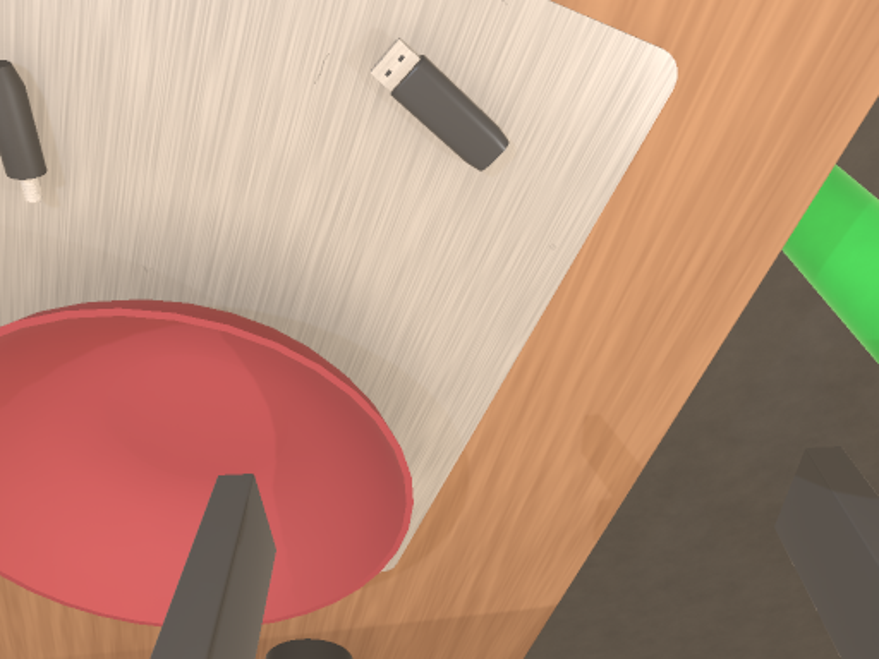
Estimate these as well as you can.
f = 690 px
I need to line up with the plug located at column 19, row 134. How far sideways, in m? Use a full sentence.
The side-to-side move that centers the gripper on the plug located at column 19, row 134 is 0.145 metres left.
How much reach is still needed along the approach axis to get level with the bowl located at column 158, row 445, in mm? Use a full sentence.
In the gripper's forward direction, the gap from the tips to the bowl located at column 158, row 445 measures 163 millimetres.
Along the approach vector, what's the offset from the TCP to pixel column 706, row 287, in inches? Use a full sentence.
For the fingertips to be even with pixel column 706, row 287, the arm must advance 6.7 inches.
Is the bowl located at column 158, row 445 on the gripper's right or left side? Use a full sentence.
Relative to my fingers, the bowl located at column 158, row 445 is on my left.
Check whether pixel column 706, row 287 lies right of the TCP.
yes
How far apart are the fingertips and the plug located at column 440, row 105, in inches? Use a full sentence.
The plug located at column 440, row 105 lies roughly 6.2 inches from the fingertips.
